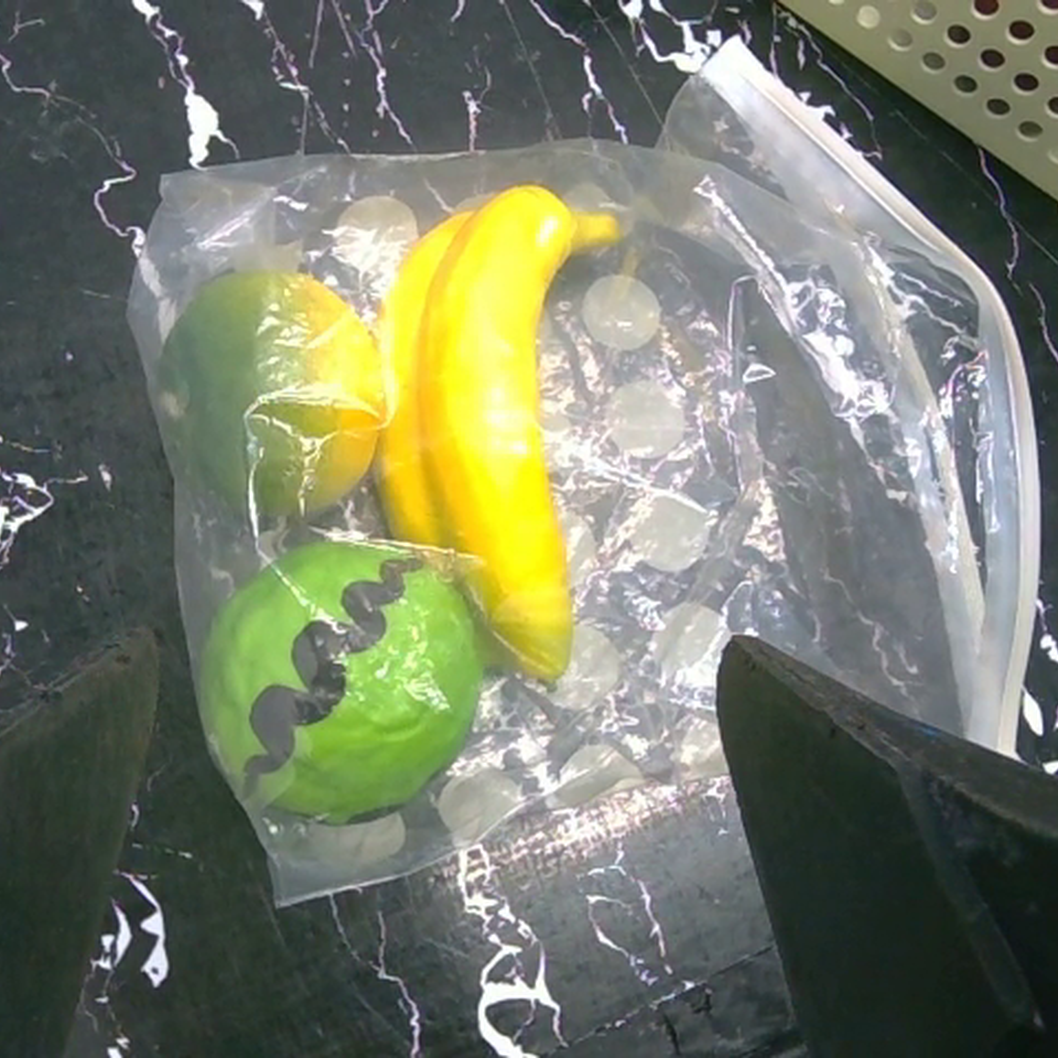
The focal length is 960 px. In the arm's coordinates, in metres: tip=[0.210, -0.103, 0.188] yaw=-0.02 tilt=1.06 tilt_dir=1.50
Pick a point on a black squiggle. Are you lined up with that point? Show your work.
Black squiggle: pixel (287, 706)
Spot straight below the gripper: (397, 673)
Gap right in the picture ≈ -0.028 m
Gap up in the picture ≈ -0.009 m
Picture right, in the arm's axes = (cos(yaw), sin(yaw)) = (cos(-0.02), sin(-0.02)) = (1.000, -0.020)
Picture up, in the arm's axes = (-sin(yaw), cos(yaw)) = (0.020, 1.000)
Move = gap right * picture right + gap up * picture up = -0.028 * (1.000, -0.020) + (-0.009) * (0.020, 1.000) = (-0.028, -0.008) m
New position = tip + move = (0.210, -0.103) + (-0.028, -0.008) = (0.182, -0.111) m
Distance to move = sqrt((-0.028)^2 + (-0.008)^2) = 0.029 m
Lined up (within 0.02 m)? 0.029 >= 0.02, so no
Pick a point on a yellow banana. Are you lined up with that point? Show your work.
Yellow banana: pixel (521, 236)
Spot straight below the gripper: (397, 673)
Gap right in the picture ≈ 0.036 m
Gap up in the picture ≈ 0.131 m
Picture right, in the arm's axes = (cos(yaw), sin(yaw)) = (cos(-0.02), sin(-0.02)) = (1.000, -0.020)
Picture up, in the arm's axes = (-sin(yaw), cos(yaw)) = (0.020, 1.000)
Move = gap right * picture right + gap up * picture up = 0.036 * (1.000, -0.020) + 0.131 * (0.020, 1.000) = (0.039, 0.130) m
New position = tip + move = (0.210, -0.103) + (0.039, 0.130) = (0.249, 0.027) m
Distance to move = sqrt(0.039^2 + 0.130^2) = 0.136 m
Lined up (within 0.02 m)? 0.136 >= 0.02, so no
